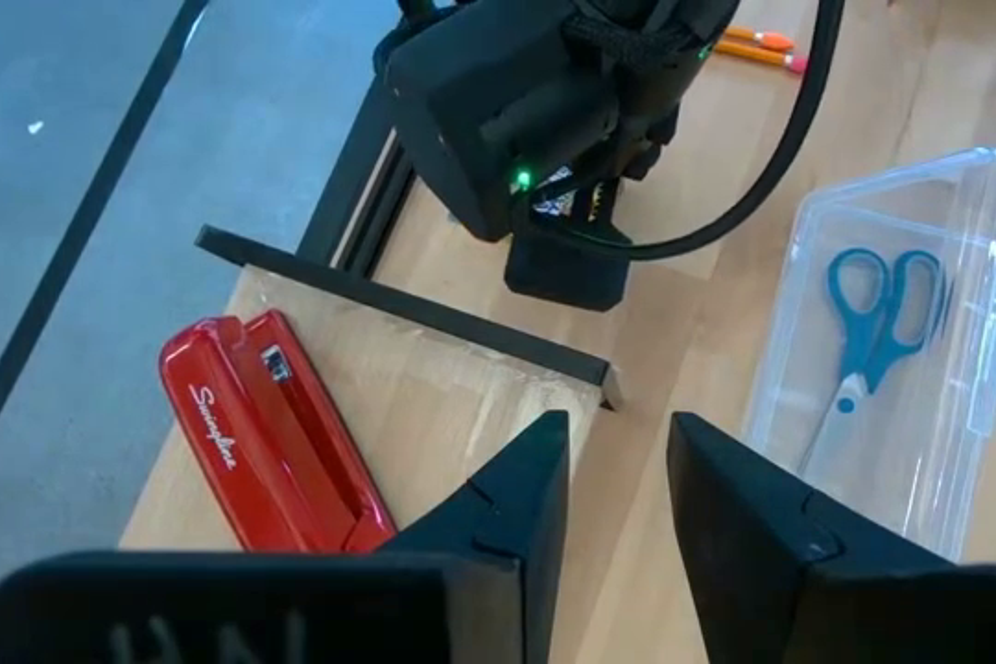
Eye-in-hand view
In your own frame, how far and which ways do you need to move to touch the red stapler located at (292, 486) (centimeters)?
left by 11.5 centimetres / down by 7.5 centimetres / forward by 9.7 centimetres
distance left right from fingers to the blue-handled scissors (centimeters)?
right by 19.6 centimetres
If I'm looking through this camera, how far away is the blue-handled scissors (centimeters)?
39.9 centimetres
